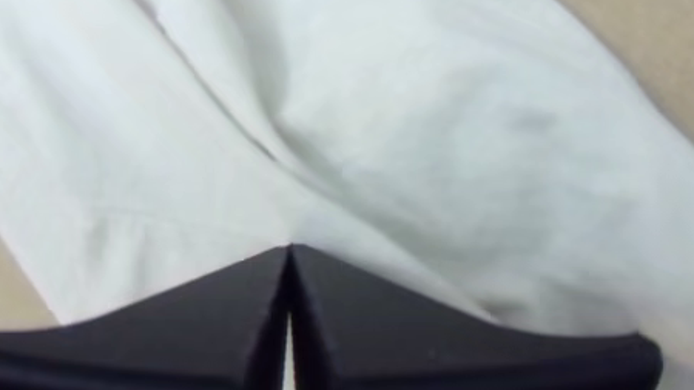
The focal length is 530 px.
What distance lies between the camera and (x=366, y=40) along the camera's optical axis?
12.3 centimetres

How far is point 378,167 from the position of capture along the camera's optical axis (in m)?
0.121

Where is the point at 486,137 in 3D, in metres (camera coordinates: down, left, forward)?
(-0.012, -0.031, 0.115)

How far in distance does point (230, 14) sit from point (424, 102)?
0.058 metres

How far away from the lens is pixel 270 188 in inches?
4.97

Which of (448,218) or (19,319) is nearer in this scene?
(448,218)

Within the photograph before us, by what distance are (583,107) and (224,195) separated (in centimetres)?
8.9

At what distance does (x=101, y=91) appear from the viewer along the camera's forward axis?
5.43 inches

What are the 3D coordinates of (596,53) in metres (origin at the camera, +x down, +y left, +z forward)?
(-0.033, -0.062, 0.117)

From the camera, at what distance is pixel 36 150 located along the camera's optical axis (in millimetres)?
145

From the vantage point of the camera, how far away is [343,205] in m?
0.123

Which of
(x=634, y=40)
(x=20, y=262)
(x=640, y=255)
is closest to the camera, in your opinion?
(x=640, y=255)

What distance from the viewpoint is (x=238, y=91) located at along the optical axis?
128mm

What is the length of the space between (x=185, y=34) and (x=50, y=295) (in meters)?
0.095

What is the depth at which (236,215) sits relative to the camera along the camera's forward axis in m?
0.129

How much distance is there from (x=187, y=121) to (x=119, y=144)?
23 mm

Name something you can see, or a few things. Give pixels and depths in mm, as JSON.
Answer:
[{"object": "t-shirt", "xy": [64, 122], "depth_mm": 142}]

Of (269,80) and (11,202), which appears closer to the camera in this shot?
(269,80)
